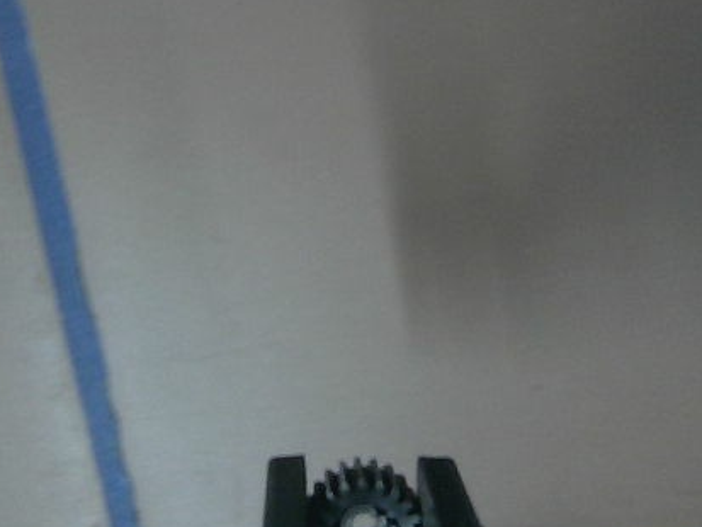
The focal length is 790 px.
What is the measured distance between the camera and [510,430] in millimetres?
219

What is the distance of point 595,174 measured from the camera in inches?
8.03

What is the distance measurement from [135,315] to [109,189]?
35 millimetres

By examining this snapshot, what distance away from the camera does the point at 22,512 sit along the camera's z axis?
0.750ft

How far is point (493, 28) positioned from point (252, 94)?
0.063 meters

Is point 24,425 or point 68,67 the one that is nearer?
point 68,67

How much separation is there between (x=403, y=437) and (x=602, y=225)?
7.7cm

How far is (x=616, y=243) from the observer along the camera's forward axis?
20.7 cm

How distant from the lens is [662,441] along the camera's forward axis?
0.218m

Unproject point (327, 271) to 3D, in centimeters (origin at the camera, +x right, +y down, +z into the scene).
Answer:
(-0.6, 0.2, 21.1)

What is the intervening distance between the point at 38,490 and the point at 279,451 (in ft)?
0.236

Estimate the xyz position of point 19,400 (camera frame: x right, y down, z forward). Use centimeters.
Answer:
(-9.4, 3.9, 22.2)

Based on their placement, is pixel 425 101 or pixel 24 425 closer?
pixel 425 101

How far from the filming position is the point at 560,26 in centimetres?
19.7

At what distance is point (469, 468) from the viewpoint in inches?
8.70

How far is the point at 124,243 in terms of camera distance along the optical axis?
8.32 inches

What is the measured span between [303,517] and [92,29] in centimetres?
13.7

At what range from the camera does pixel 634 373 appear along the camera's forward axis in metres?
0.214

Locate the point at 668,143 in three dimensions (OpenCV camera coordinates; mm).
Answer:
(79, -30, 202)

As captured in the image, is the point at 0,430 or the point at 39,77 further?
the point at 0,430
